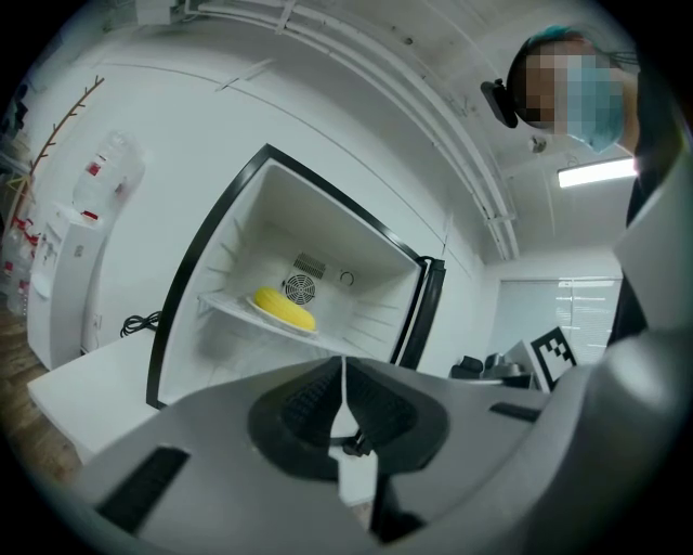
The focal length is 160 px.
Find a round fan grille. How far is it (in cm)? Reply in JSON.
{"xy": [299, 286], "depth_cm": 43.1}
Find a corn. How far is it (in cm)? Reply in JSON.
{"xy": [267, 297], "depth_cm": 29.3}
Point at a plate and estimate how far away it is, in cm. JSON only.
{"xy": [292, 328], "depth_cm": 26.6}
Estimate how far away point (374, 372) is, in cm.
8.4
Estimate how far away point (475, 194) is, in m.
1.43
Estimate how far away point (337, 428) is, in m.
0.28
